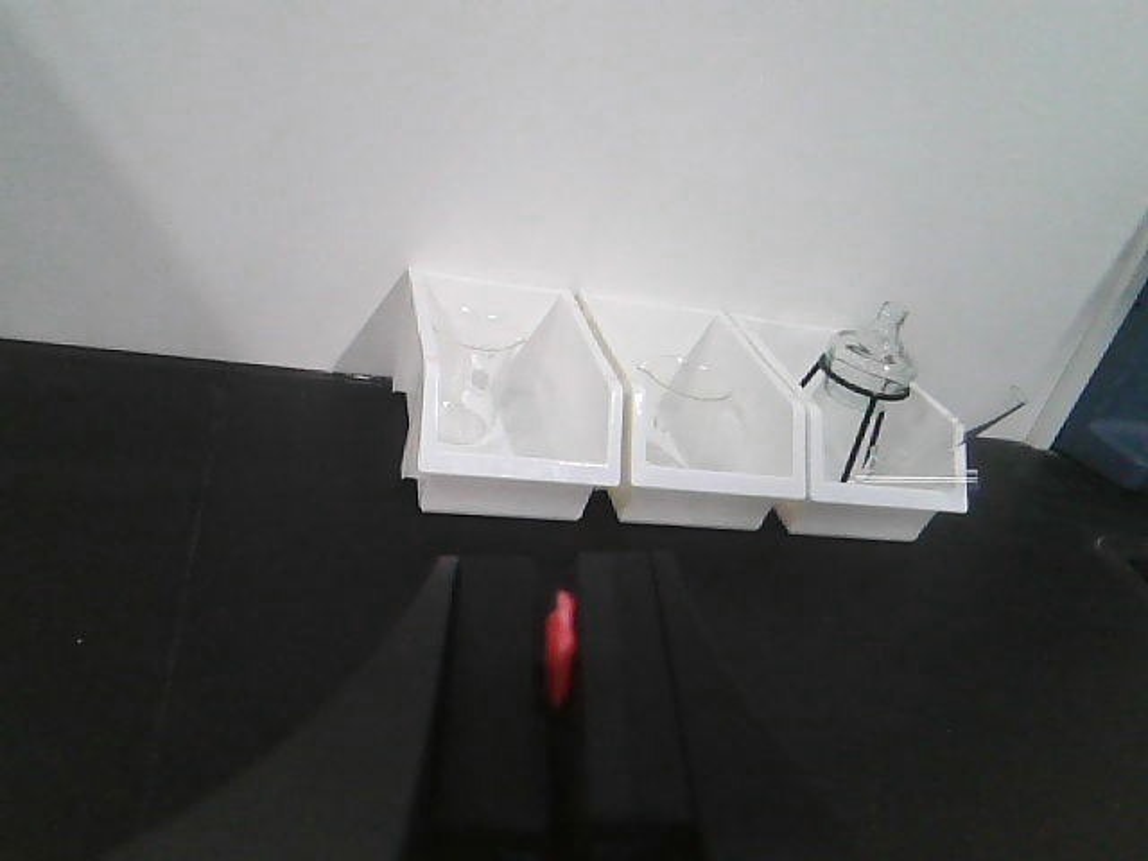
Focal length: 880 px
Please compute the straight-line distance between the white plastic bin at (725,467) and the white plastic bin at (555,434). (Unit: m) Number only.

0.151

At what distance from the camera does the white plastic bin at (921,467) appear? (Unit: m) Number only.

0.797

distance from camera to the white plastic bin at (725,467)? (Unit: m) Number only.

0.765

